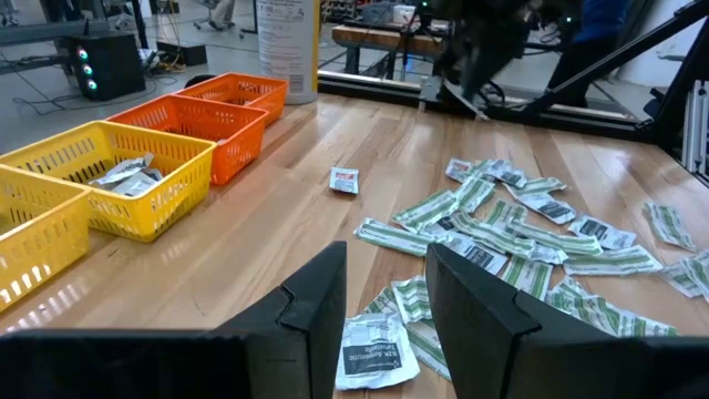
**Suppose the white packet at (616, 238) is pushed on its right side, camera view. Does it slide toward the small packet at (343, 176)?**
yes

**If you extend the line from the white packet at (616, 238) through the small packet at (343, 176) beyond the small packet at (343, 176), does it keep heading left or right horizontally?**
left

**A crop window starts centred on the image; to bring it closer to the yellow tray at (74, 156), should it slide right or left?**
left

